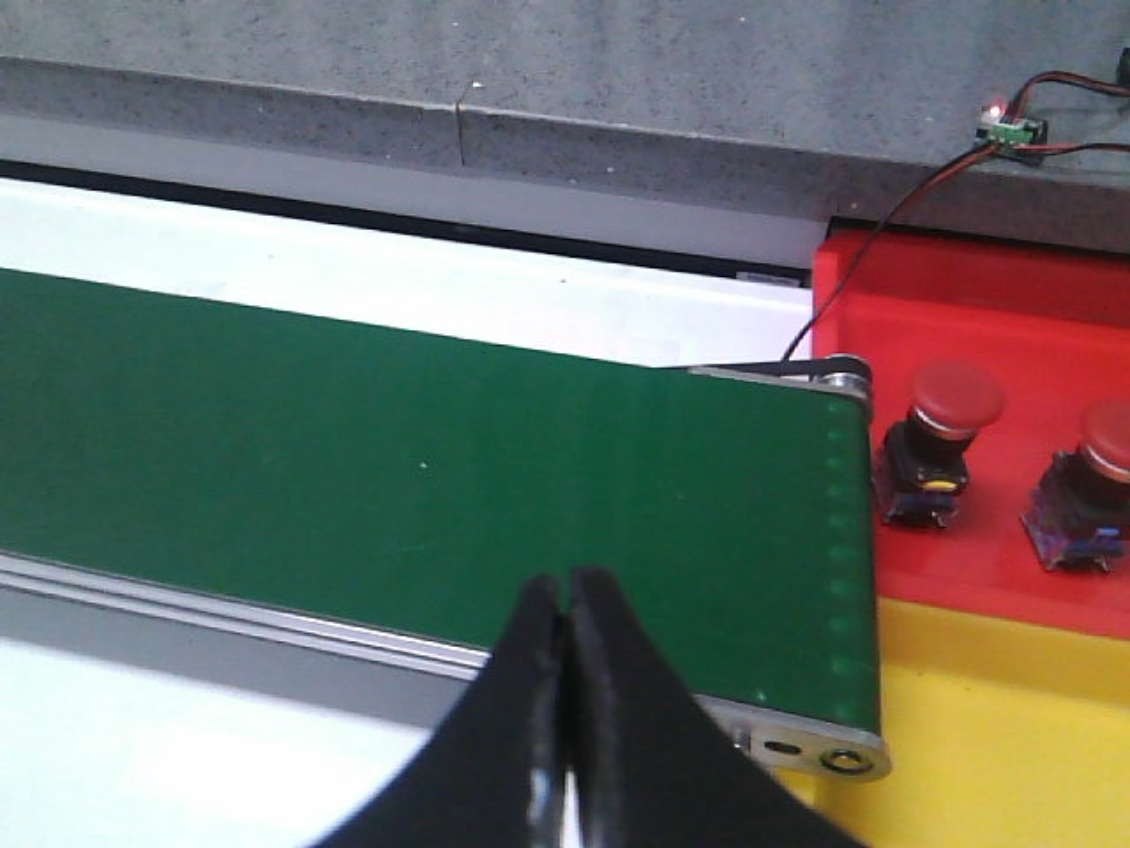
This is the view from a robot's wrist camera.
1. I need the width of the round red mushroom-head button at <959, 398>. No need to be exact.
36 mm
2. What's the spatial distance between the round red mushroom-head button at <959, 398> and the red tray at <1037, 317>? No need to be exact.
195 mm
3. For this photo, is the round red mushroom-head button at <959, 398> or the red tray at <1037, 317> closer to the camera?
the round red mushroom-head button
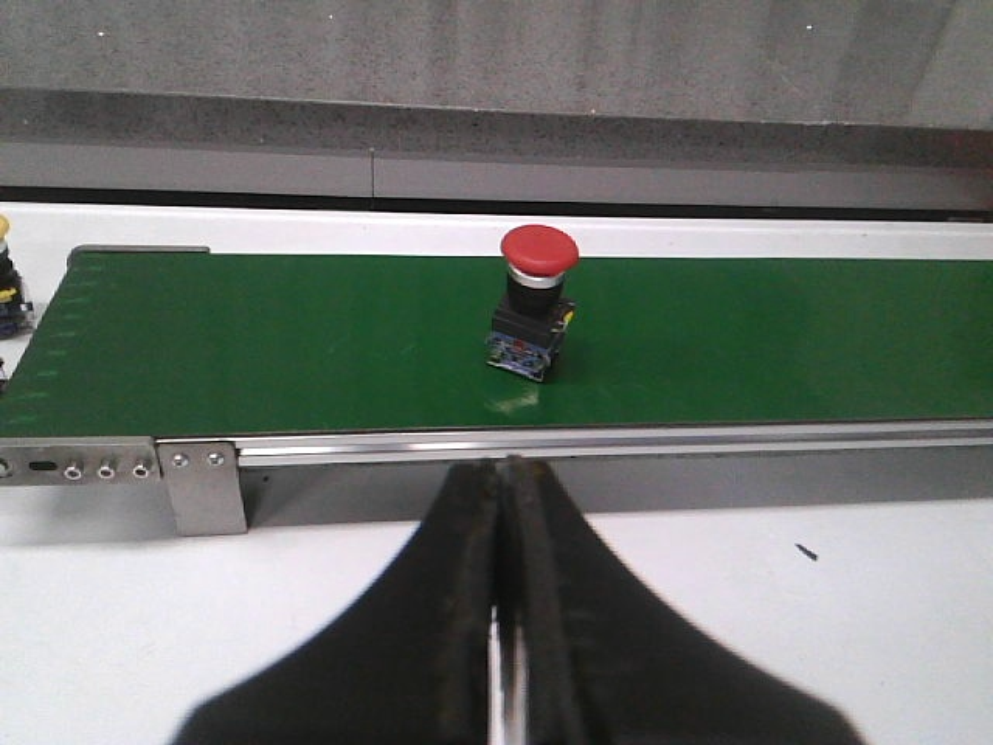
4. What's the spatial distance between the green conveyor belt at <160, 345> and the round red mushroom-head button at <536, 249>? No need to be exact.
200 mm
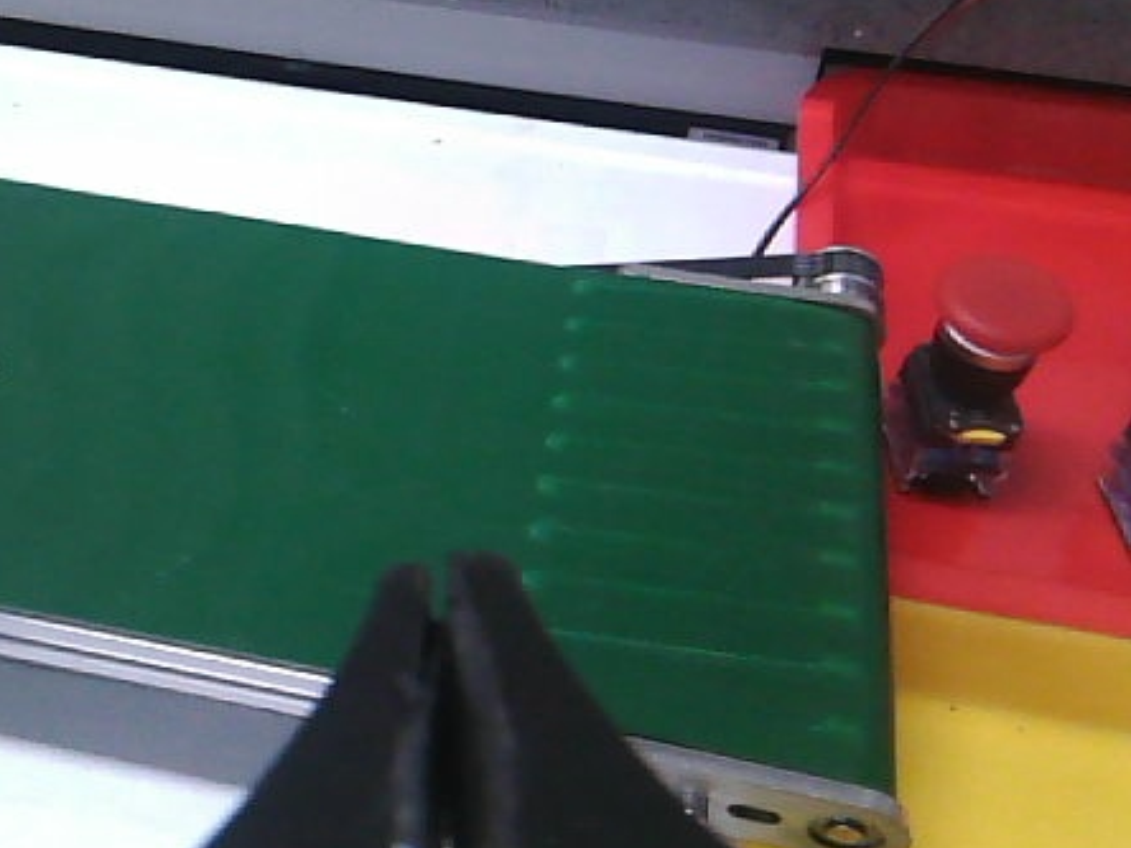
5. What's the spatial distance between the red tray at <1122, 192> and the round red mushroom-head button at <1010, 309>? No need to be exact.
196 mm
